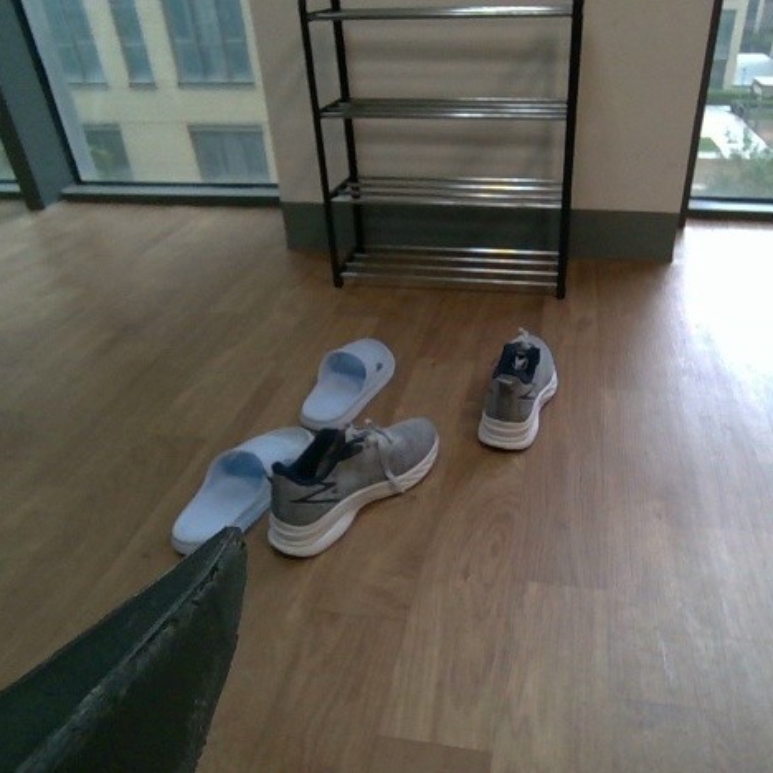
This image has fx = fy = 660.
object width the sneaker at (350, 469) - 0.4 feet
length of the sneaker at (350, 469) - 0.9 feet
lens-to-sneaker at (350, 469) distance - 2.8 feet
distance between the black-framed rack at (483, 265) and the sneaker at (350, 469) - 3.0 feet
